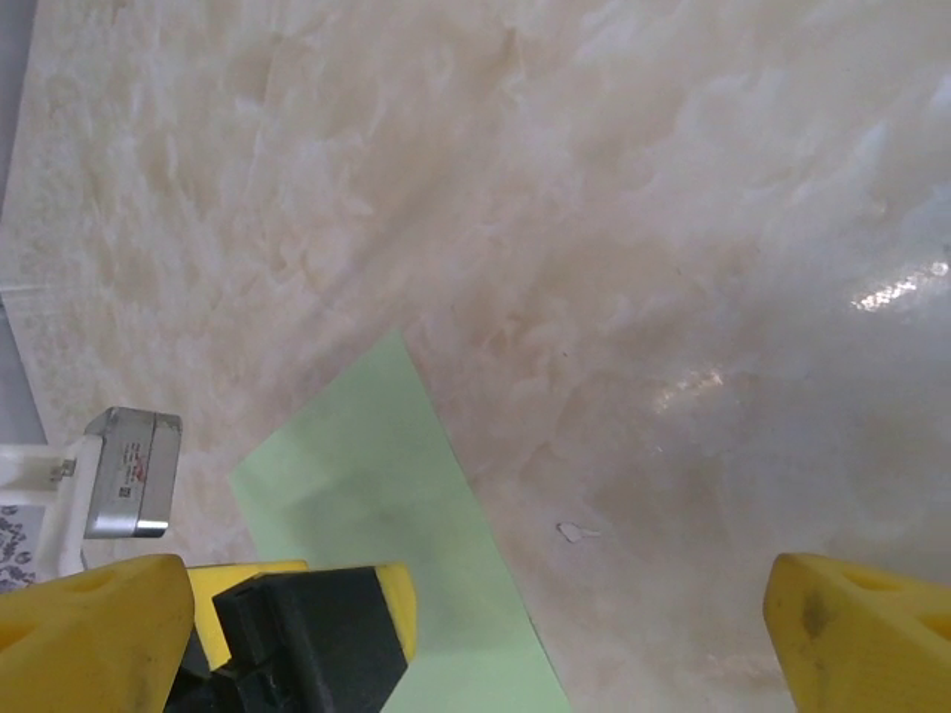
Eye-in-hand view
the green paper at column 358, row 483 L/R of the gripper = left
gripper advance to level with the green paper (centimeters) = 15.0
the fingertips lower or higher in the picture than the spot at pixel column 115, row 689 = higher
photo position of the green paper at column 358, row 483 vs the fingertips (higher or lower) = higher
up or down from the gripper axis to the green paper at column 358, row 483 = down
